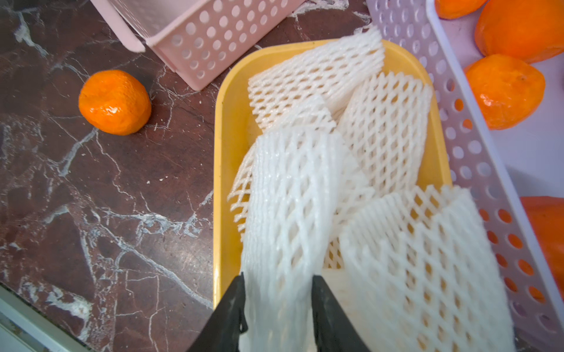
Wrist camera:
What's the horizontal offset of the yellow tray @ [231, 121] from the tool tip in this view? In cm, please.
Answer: The lateral shift required before the jaws line up with the yellow tray @ [231, 121] is 4.0 centimeters left.
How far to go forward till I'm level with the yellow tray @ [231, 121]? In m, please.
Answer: Ignoring sideways offset, the yellow tray @ [231, 121] is ahead of the fingertips along the gripper's axis by 0.106 meters.
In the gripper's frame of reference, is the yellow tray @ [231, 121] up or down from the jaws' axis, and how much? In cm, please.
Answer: For the arm to point straight at the yellow tray @ [231, 121], its up/down shift in the end effector's frame is 5.0 centimeters up.
